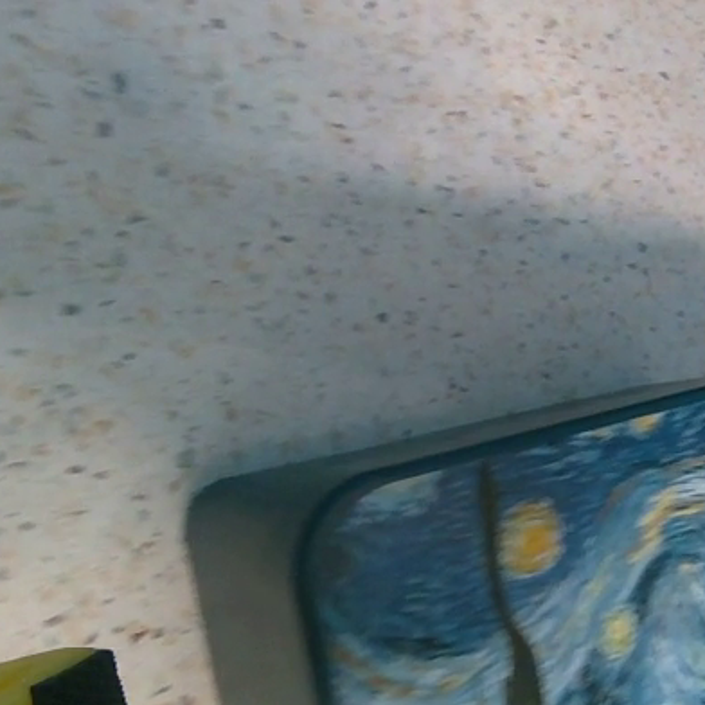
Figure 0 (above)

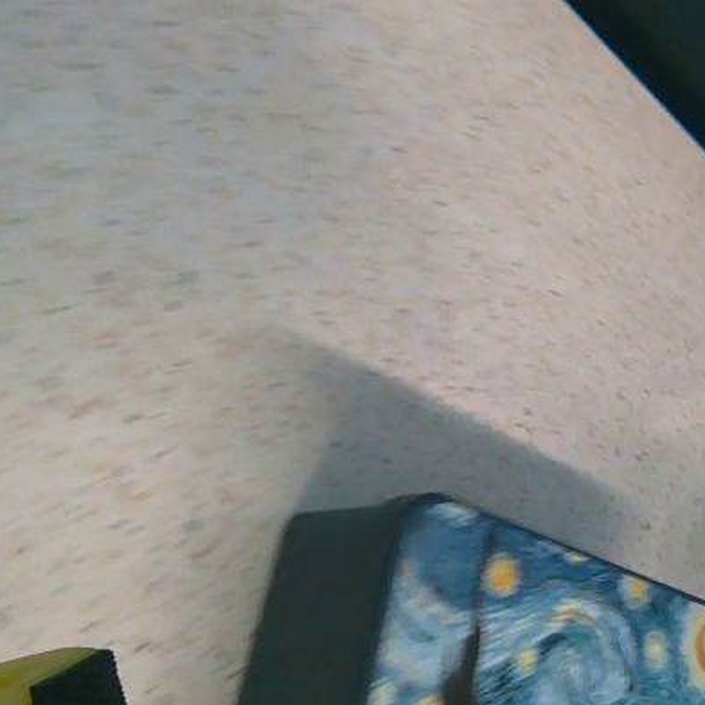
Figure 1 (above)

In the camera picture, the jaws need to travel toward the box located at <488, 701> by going down.
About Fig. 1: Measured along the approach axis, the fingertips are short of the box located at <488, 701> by 8 cm.
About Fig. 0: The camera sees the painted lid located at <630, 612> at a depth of 13 cm.
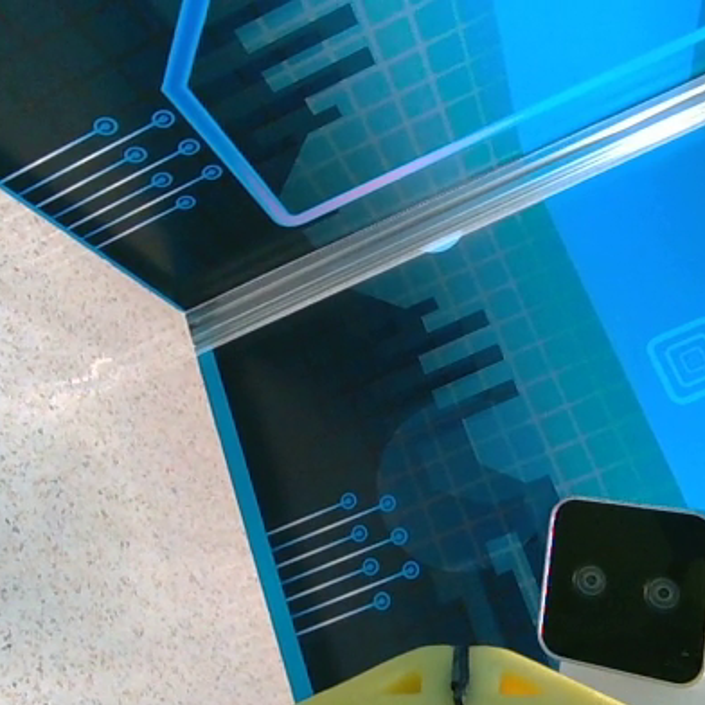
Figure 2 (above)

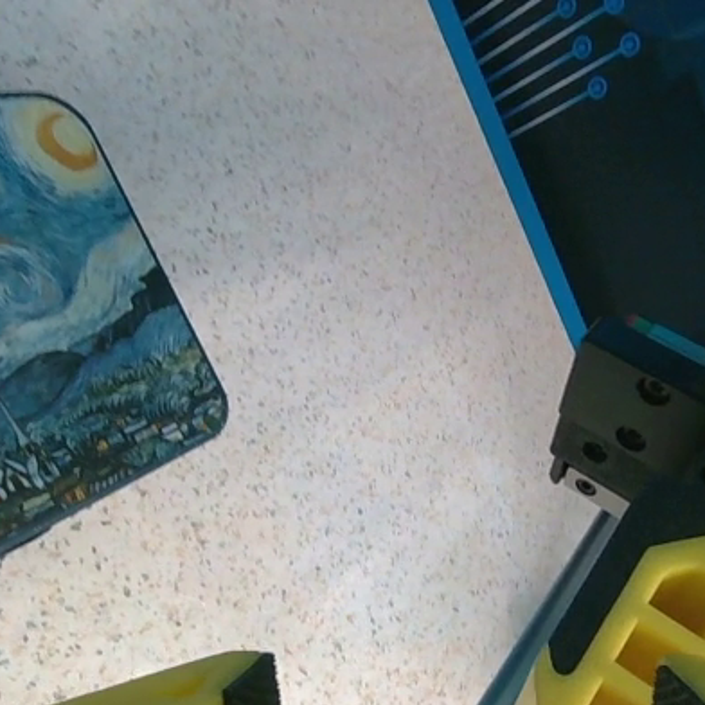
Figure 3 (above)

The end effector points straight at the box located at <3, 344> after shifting 14 cm left and 0 cm up.
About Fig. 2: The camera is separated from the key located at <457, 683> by 8 cm.
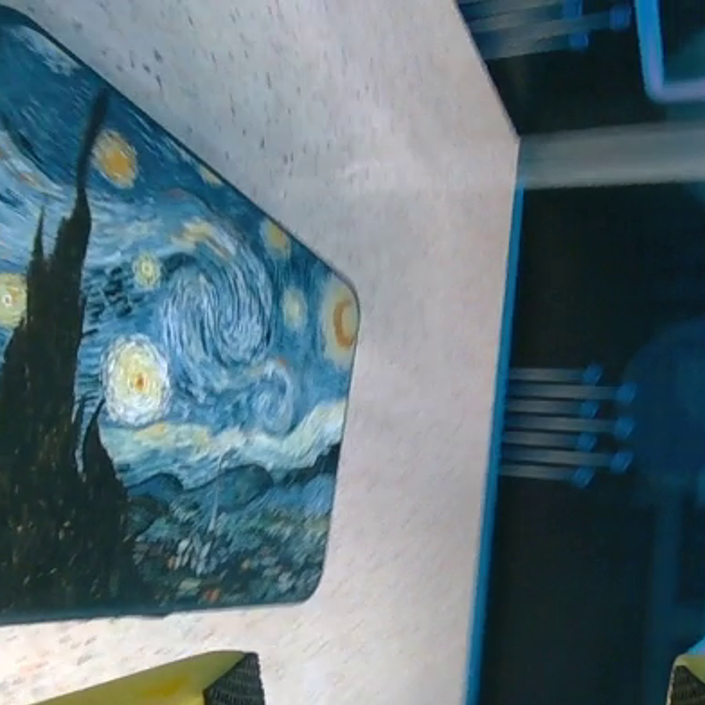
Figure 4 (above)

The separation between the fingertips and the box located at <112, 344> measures 13 cm.
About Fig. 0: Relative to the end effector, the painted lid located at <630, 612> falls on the right.
